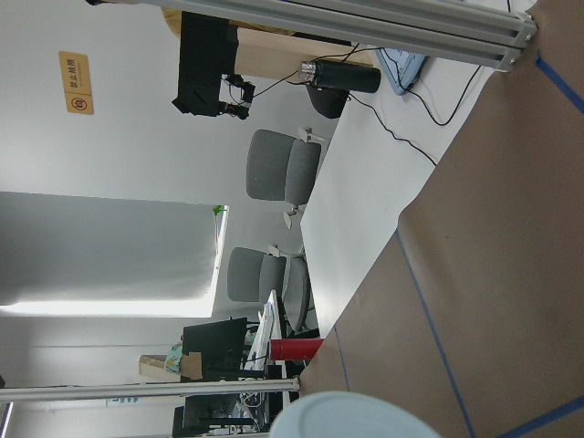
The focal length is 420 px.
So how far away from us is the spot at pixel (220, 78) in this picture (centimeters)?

120.1 centimeters

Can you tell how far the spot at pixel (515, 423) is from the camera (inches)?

20.7 inches

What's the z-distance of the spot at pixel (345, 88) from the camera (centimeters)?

118.2 centimeters

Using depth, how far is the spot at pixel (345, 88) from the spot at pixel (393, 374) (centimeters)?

76.2 centimeters

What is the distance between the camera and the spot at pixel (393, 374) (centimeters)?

82.0 centimeters

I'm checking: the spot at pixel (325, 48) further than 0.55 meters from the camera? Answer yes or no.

yes

